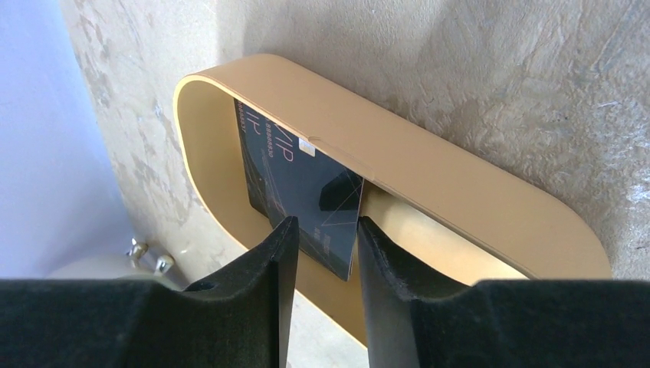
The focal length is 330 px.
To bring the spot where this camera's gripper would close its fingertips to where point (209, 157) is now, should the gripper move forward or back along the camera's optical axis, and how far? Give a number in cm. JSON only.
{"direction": "forward", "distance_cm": 3.2}

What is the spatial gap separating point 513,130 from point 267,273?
3.54 inches

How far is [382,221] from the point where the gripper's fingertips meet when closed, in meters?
0.03

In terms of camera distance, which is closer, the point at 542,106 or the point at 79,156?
the point at 542,106

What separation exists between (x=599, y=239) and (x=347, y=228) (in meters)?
0.09

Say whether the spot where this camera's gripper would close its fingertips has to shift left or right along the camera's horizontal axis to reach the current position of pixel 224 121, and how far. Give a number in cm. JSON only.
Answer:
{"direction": "left", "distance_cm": 5.4}

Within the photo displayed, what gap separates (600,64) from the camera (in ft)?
0.28

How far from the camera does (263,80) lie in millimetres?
133

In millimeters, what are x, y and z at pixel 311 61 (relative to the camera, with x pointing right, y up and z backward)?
(-9, 56, -146)

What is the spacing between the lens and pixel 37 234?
0.50 metres

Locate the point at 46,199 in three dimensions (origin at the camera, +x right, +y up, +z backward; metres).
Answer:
(-0.409, -0.014, -0.472)

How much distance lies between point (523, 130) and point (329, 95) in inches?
2.80

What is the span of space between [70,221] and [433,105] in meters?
0.62

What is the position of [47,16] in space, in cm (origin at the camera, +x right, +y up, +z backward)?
(-27.5, 16.8, -31.9)

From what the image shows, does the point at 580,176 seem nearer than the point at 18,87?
Yes

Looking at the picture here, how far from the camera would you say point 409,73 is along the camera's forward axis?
0.12m

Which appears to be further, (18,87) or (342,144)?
(18,87)

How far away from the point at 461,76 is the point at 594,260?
0.07m

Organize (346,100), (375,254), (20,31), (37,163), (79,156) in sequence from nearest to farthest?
(375,254) → (346,100) → (20,31) → (37,163) → (79,156)

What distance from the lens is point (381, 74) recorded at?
0.421 ft

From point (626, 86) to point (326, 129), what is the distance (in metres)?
0.09

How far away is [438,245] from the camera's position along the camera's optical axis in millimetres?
152

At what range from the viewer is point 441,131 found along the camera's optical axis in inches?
4.92

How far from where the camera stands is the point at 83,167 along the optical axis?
0.48 meters

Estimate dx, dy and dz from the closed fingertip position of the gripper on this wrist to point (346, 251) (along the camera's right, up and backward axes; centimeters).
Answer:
(0.9, -1.5, -1.3)

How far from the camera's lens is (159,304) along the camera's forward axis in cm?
3.5

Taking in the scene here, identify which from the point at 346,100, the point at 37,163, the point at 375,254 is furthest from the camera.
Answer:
the point at 37,163
